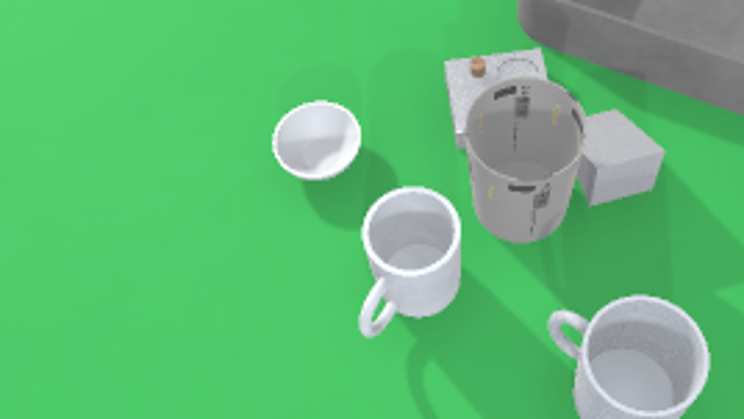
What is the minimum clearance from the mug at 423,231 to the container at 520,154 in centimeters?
3.3cm.
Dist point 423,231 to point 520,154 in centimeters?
12.3cm.
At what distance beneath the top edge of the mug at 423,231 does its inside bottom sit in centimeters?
9.5cm.
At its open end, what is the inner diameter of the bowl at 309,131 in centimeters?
7.6cm.
